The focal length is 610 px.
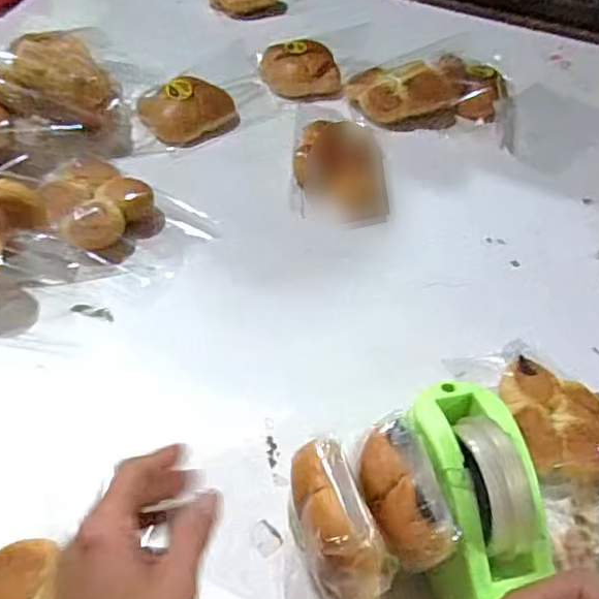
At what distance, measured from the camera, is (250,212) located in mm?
733

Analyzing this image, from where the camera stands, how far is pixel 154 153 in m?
0.811

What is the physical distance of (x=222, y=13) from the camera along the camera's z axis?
1108 mm

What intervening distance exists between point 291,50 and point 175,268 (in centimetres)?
47.1

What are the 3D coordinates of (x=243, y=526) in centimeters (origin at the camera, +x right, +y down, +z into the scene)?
(-4.5, 18.3, 49.3)

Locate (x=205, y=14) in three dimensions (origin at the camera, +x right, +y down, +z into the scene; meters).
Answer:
(-0.171, -0.513, 1.111)

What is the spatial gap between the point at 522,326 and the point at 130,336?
1.361 ft

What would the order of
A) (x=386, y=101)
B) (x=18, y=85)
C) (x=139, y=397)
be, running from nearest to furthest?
(x=139, y=397), (x=18, y=85), (x=386, y=101)

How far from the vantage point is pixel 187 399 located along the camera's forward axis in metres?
0.582

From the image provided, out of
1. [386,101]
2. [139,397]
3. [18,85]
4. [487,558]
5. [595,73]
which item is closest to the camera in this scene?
[487,558]

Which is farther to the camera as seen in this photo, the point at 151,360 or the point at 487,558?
the point at 151,360

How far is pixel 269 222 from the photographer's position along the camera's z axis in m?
0.729

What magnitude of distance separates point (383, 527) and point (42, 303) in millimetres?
408

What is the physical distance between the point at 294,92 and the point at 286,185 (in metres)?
0.229

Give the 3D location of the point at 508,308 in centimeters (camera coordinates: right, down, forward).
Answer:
(23.3, 1.0, 68.4)

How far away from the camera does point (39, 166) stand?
0.801 metres

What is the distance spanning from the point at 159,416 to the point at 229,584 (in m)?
0.166

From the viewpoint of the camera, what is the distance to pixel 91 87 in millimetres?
751

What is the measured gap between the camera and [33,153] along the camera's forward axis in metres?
0.800

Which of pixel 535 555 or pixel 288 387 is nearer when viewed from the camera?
pixel 535 555

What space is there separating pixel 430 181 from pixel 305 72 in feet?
0.879

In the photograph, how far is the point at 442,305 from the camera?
2.234 ft

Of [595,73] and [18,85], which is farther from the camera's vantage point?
[595,73]
